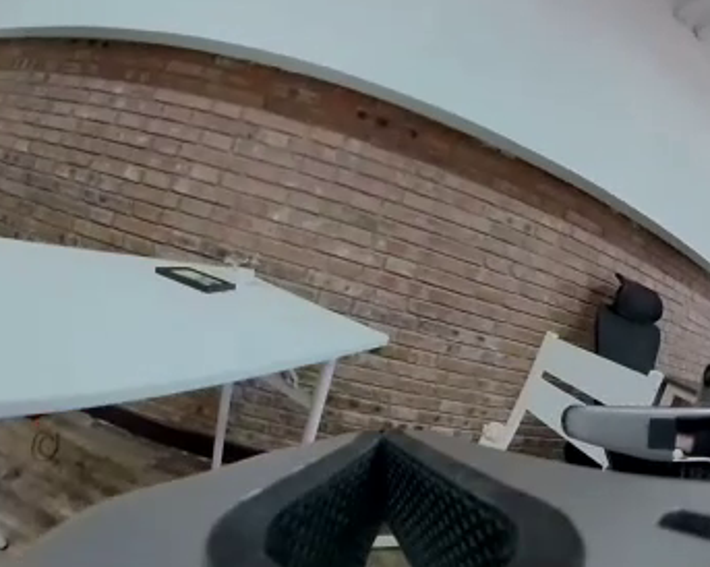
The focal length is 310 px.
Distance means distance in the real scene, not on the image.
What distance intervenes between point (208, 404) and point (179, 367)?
90.0cm

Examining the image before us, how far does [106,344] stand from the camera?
30.8 centimetres

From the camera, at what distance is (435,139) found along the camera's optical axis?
1.019 metres

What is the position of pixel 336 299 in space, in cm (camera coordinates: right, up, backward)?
(-6.4, -5.4, -106.3)

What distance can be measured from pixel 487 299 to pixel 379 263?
1.426 ft

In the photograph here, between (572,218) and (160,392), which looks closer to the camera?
(160,392)

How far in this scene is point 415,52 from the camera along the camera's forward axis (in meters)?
0.837

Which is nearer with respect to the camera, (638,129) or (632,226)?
(638,129)

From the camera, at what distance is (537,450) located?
1222mm

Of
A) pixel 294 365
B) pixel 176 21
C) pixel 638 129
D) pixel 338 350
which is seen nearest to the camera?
pixel 294 365

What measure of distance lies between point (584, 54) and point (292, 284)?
1.448 m

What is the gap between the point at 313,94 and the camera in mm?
965

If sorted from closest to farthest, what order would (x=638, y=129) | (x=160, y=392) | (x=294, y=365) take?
(x=160, y=392) < (x=294, y=365) < (x=638, y=129)

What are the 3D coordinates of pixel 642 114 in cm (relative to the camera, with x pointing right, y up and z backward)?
(124.0, 72.3, -92.6)

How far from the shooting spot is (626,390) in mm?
550

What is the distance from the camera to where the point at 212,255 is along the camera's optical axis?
1010 mm

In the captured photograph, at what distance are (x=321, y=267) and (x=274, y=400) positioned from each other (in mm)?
516

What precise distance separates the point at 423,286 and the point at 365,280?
0.208 m

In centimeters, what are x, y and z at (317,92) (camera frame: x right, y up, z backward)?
(-13.5, 66.0, -96.5)

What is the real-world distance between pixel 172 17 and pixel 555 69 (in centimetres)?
136.3

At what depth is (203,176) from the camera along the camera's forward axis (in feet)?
3.193

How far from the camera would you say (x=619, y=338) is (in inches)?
38.72
